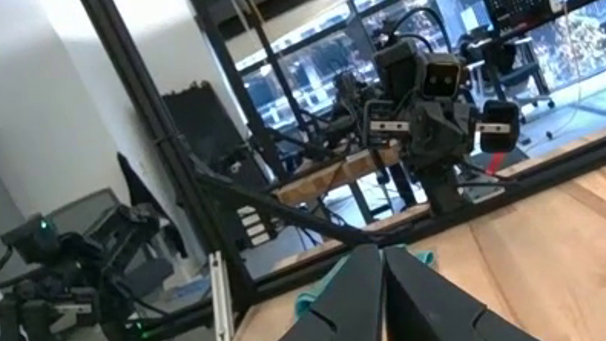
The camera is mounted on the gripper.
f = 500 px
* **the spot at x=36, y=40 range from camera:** 3.79 metres.
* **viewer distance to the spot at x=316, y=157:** 2.26 metres.
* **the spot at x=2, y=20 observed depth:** 3.80 metres.
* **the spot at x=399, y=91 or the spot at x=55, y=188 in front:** The spot at x=399, y=91.
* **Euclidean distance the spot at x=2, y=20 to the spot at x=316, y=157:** 2.90 metres.
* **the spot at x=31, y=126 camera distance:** 3.88 metres.
